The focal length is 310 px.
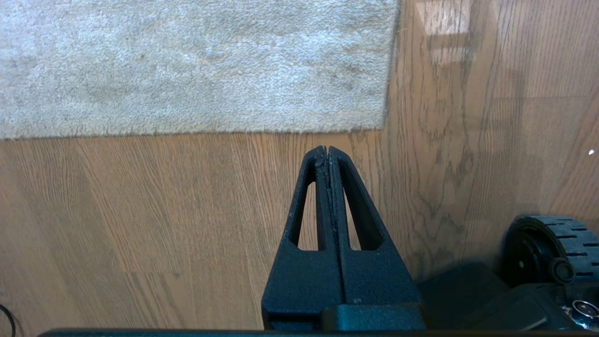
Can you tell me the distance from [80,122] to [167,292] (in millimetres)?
361

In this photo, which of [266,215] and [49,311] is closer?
[266,215]

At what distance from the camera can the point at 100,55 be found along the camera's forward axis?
420 mm

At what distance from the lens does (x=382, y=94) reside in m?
0.42

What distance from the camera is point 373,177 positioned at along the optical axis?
0.49m

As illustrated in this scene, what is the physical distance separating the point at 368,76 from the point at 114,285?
0.63m

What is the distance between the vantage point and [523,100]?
1.387ft

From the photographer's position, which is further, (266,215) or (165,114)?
(266,215)

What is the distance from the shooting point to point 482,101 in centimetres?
42.7

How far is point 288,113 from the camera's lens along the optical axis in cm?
43.1

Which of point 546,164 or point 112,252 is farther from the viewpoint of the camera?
point 112,252

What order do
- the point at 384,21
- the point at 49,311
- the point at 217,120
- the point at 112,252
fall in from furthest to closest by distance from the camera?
the point at 49,311 → the point at 112,252 → the point at 217,120 → the point at 384,21

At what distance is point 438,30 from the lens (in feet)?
1.29

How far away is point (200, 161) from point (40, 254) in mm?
412

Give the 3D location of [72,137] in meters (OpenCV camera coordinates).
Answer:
(-0.369, -0.061, 0.485)

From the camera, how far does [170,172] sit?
1.642 feet

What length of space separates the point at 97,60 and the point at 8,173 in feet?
0.95

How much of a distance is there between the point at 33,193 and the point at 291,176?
0.47 metres

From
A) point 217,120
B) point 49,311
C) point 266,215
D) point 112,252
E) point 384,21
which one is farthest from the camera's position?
point 49,311

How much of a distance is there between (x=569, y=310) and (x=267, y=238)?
1.349ft

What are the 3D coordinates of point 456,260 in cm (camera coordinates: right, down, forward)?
(28.0, 15.2, 54.3)

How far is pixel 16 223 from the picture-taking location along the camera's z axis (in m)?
0.57

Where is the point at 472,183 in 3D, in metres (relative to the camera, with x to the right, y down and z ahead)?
(0.275, 0.013, 0.480)
